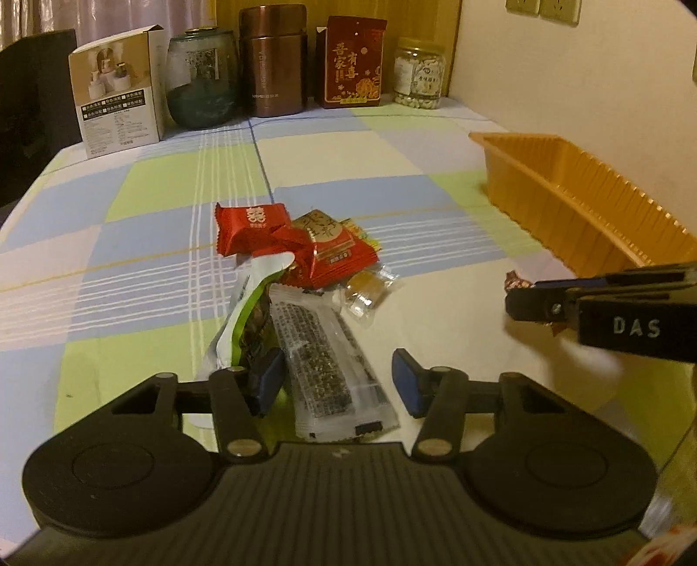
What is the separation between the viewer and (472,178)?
34.9 centimetres

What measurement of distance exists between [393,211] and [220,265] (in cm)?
15.7

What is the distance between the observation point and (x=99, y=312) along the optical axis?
18.9 centimetres

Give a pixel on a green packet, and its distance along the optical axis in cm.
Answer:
(244,317), 15.8 cm

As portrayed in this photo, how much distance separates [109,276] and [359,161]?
0.947 feet

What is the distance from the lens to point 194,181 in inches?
12.76

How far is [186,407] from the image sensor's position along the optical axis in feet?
0.28

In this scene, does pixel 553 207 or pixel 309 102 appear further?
pixel 309 102

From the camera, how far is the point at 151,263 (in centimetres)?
22.9

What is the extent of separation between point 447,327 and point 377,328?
45 millimetres

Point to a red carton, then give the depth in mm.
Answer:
(353, 65), 467 mm

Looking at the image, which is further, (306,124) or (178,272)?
(306,124)

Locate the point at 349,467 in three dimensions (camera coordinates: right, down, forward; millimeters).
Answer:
(2, 37, 56)

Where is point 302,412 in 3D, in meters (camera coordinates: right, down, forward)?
(-0.015, 0.058, 0.130)

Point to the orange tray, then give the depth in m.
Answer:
(566, 204), 0.205 m

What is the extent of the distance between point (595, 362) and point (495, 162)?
196 mm

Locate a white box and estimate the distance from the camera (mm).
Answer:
(117, 87), 328 mm

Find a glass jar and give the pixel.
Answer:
(202, 78)

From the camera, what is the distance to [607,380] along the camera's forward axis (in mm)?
161

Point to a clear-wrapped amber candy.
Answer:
[366,289]

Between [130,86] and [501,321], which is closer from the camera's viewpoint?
[501,321]

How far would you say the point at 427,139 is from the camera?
17.00 inches

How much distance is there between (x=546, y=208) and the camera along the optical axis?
0.23 m
